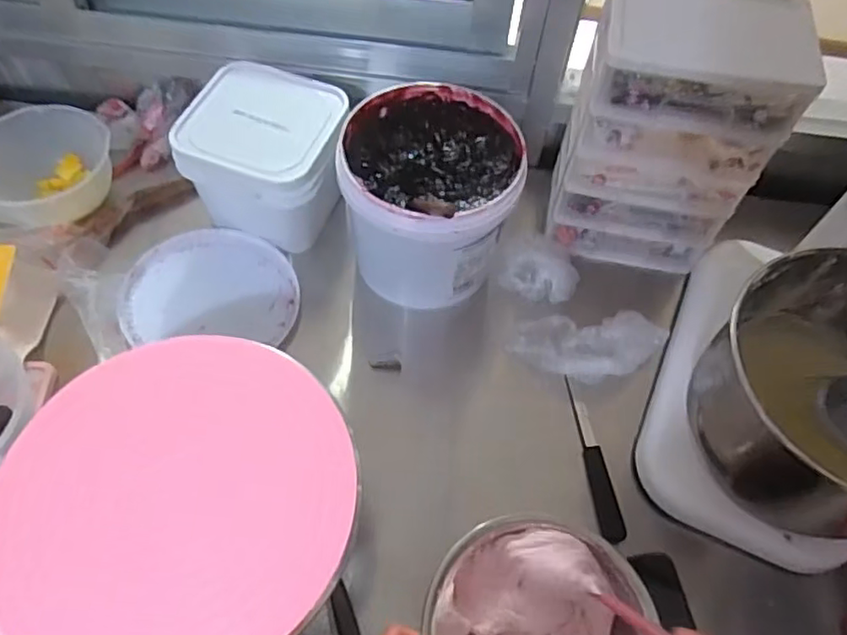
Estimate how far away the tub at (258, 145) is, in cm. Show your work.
Endpoints: (169, 130), (339, 195)
Physical size ≈ 22.7 cm
Size in the image = sqrt((339 - 169)^2 + (195 - 130)^2) = 182 px
Focal length ≈ 640 px
Distance from the camera = focal length * physical size / size in the image = 640 * 22.7 / 182 = 79.8 cm
